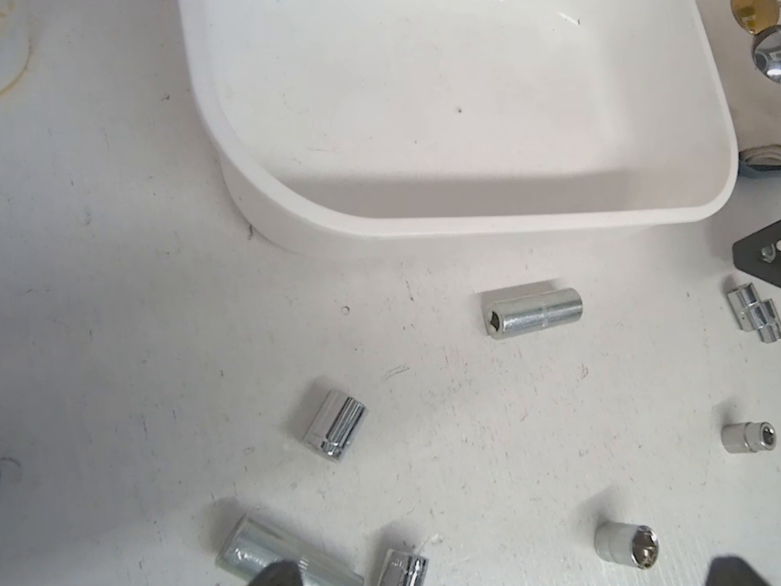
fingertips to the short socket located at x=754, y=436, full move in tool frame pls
right: 15.5 cm, down: 12.2 cm, forward: 15.5 cm
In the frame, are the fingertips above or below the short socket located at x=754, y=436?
below
